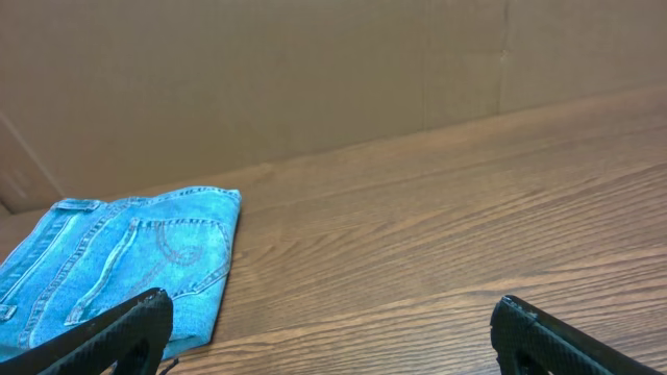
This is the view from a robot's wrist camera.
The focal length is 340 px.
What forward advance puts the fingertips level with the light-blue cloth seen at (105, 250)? The forward distance from the fingertips along the approach axis to the light-blue cloth seen at (105, 250) is 22.9 centimeters.
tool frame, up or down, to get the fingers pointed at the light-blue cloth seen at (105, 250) To aim directly at the light-blue cloth seen at (105, 250), the end effector must shift, in its own frame, down.
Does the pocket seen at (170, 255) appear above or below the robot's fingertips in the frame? The pocket seen at (170, 255) appears above the robot's fingertips in the frame.
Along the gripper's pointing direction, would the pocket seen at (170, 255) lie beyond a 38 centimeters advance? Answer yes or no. No.
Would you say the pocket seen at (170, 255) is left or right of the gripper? To reach the pocket seen at (170, 255), the hand has to go left.
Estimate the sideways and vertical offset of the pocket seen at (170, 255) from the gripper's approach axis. To line the gripper up with the pocket seen at (170, 255) in its own frame, it should move 17.3 centimeters to the left and 14.9 centimeters down.
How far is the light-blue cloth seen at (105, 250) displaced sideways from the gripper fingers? The TCP must translate sideways to align with the light-blue cloth seen at (105, 250), by 25.1 centimeters to the left.
